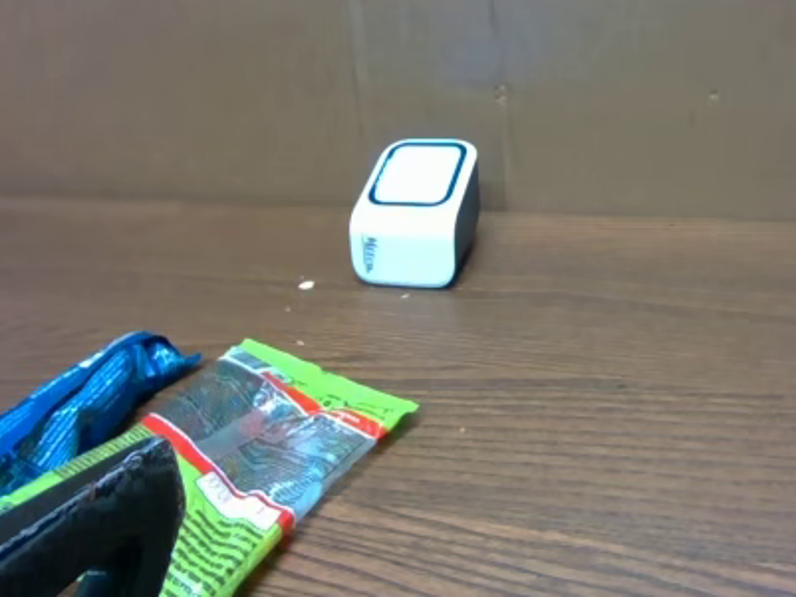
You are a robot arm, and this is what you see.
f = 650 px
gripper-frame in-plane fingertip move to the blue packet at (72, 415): left 231 mm, then down 165 mm
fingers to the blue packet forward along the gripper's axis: 207 mm
